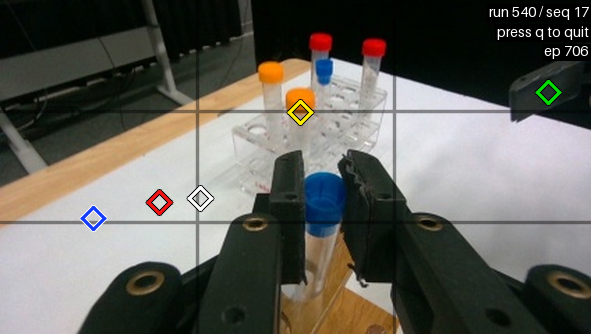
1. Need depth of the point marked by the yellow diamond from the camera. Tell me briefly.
21.5 cm.
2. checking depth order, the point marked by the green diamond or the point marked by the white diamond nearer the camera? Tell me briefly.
The point marked by the green diamond, I think.
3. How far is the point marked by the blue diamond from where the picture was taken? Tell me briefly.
It's about 28.1 cm away.
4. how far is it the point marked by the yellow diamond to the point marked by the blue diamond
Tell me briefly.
About 22.3 cm apart.
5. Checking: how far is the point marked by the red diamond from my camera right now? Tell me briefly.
29.9 cm, roughly.
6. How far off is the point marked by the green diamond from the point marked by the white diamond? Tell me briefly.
The distance is about 28.6 cm.
